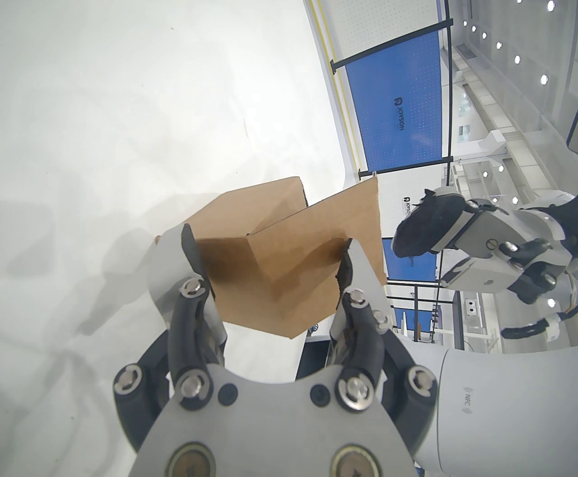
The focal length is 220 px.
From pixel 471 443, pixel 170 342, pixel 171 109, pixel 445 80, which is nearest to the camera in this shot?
pixel 170 342

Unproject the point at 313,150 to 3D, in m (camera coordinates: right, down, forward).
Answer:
(0.069, -0.171, 0.400)

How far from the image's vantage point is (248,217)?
124mm

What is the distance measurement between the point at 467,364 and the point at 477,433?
0.349ft

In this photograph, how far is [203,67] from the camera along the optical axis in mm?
182

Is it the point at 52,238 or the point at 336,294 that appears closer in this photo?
the point at 52,238

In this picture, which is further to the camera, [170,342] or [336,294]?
[336,294]

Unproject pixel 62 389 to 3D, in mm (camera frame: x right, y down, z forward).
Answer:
(-111, 76, 101)

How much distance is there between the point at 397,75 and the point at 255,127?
2.893 meters

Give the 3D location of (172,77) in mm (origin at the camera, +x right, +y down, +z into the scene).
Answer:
(-79, -126, 158)

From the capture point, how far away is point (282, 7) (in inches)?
11.94

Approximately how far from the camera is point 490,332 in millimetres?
3998

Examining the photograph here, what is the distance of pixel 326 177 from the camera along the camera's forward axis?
0.461 meters

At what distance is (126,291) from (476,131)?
6.439 m

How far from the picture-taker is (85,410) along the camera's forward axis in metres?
0.108

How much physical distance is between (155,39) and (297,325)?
0.731 feet

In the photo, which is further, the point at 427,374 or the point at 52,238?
the point at 52,238

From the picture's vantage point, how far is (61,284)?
104mm

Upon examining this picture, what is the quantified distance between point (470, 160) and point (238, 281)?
6151 millimetres

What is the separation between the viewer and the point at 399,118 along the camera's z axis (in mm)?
2511

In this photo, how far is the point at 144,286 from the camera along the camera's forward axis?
141 mm

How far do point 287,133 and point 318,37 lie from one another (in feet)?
8.920

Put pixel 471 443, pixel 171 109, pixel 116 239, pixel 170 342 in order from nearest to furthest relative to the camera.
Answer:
pixel 170 342, pixel 116 239, pixel 171 109, pixel 471 443
